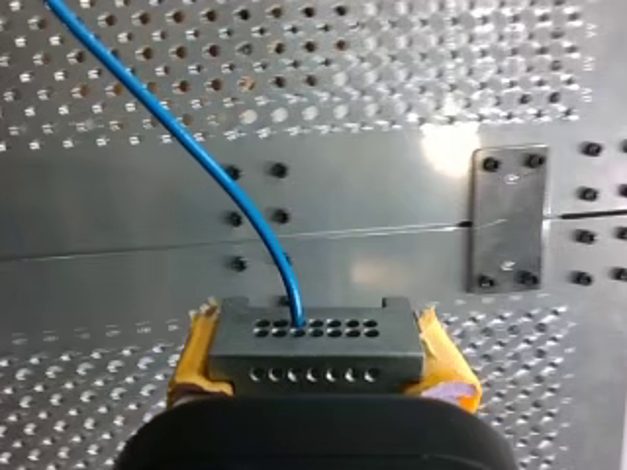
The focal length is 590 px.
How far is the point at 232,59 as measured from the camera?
0.366m

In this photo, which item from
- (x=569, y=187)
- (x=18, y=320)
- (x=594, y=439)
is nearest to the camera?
(x=18, y=320)

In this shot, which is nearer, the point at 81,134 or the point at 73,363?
the point at 81,134

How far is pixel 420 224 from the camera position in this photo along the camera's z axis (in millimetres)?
402

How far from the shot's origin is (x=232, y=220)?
38.5 cm

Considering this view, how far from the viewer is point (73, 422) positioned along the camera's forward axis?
40.1cm

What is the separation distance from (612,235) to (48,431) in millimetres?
414

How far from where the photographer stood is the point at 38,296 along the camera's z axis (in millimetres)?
381

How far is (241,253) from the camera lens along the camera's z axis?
0.391 m

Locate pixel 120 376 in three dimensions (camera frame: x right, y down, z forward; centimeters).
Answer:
(-13.2, 9.7, 39.8)

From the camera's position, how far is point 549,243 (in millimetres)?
415

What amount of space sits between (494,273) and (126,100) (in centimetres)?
26.8

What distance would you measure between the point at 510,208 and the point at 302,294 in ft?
0.498

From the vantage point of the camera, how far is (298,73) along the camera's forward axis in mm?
372

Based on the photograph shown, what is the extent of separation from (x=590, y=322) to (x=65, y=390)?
14.68 inches

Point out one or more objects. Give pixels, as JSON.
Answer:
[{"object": "connector", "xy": [318, 339]}]

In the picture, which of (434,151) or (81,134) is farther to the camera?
(434,151)

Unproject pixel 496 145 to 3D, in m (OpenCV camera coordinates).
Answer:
(0.122, -0.059, 0.397)
